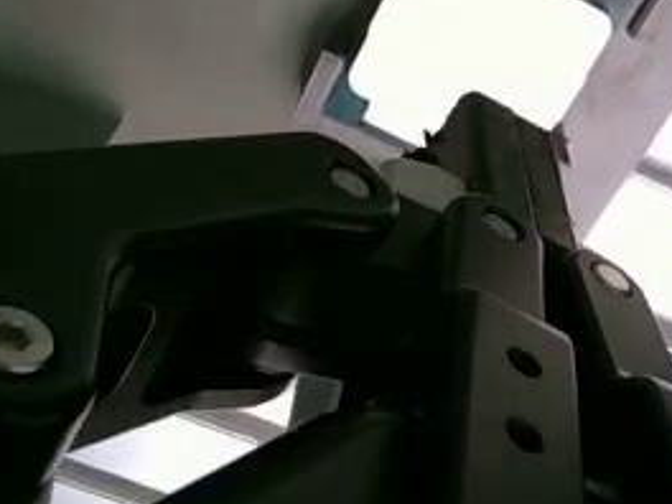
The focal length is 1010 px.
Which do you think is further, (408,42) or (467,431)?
(408,42)

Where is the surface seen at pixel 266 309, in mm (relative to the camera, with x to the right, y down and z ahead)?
(-8, 6, 113)

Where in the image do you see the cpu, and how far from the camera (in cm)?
(472,39), 19.6 cm

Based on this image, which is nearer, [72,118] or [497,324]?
[497,324]

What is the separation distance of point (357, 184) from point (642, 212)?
0.136 meters

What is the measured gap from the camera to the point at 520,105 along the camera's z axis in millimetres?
202

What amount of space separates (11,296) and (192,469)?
0.223 metres

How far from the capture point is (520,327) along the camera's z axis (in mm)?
101

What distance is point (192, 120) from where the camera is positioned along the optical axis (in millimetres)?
229

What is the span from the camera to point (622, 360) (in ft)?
0.364

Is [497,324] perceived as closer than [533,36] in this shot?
Yes

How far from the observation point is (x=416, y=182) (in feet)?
0.455

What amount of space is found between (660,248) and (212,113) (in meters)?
0.112

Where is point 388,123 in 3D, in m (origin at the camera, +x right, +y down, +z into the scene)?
(0.011, -0.027, 0.209)

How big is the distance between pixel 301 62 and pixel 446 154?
7.3 cm

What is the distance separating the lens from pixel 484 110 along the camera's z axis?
16.5 centimetres

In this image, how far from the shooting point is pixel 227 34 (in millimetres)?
217

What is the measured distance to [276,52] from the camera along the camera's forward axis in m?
0.218
